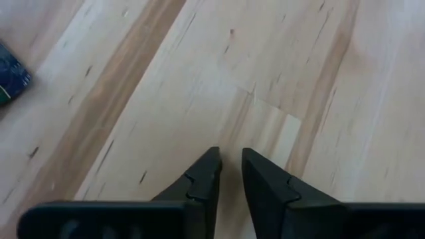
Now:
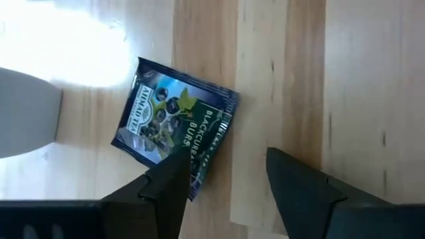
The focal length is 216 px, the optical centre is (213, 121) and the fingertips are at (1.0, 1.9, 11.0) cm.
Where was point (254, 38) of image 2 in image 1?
[86, 36]
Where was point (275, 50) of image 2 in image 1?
[99, 57]
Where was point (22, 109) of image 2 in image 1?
out of view
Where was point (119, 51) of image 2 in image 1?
out of view
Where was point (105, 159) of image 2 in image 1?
out of view
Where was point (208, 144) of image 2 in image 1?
out of view
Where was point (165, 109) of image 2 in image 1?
out of view
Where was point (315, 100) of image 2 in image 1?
[108, 120]
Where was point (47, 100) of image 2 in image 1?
out of view
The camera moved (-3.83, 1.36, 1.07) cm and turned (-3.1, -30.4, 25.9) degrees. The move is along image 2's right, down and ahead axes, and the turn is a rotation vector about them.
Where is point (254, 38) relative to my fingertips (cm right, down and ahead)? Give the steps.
In image 1: (86, 36)
Lens distortion: small
With the camera's turn undone = (86, 36) rotated by (3.1, 30.4, -25.9) degrees = (187, 69)
Parallax in x = 187 - 254 = -67 px
Pixels from centre = 187 - 213 = -26 px
Depth = (focal length × move right - pixels from centre × move ahead) / parallax = (216 × (-3.83) - (-26) × 1.07) / (-67) = (-827.28 - (-27.82)) / (-67) = -799.46 / (-67) = 11.9 cm
Right of the camera = (x - centre x) × depth / focal length = (254 - 213) × 11.9 / 216 = 2.3 cm
Down from the camera = (y - centre y) × depth / focal length = (38 - 121) × 11.9 / 216 = -4.6 cm
Offset = (right, down, depth) - fingertips = (2.3, -4.6, 11.9) - (1.0, 1.9, 11.0) = (1.3, -6.5, 0.9) cm
If I closed now, would that point be between the fingertips? no
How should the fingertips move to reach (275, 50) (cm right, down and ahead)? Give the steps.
In image 1: (99, 57)
Lens distortion: small
With the camera's turn undone = (99, 57) rotated by (3.1, 30.4, -25.9) degrees = (203, 80)
Parallax in x = 203 - 275 = -72 px
Pixels from centre = 203 - 213 = -10 px
Depth = (focal length × move right - pixels from centre × move ahead) / parallax = (216 × (-3.83) - (-10) × 1.07) / (-72) = (-827.28 - (-10.7)) / (-72) = -816.58 / (-72) = 11.3 cm
Right of the camera = (x - centre x) × depth / focal length = (275 - 213) × 11.3 / 216 = 3.2 cm
Down from the camera = (y - centre y) × depth / focal length = (50 - 121) × 11.3 / 216 = -3.7 cm
Offset = (right, down, depth) - fingertips = (3.2, -3.7, 11.3) - (1.0, 1.9, 11.0) = (2.2, -5.6, 0.3) cm
If I closed now, would that point be between the fingertips? no
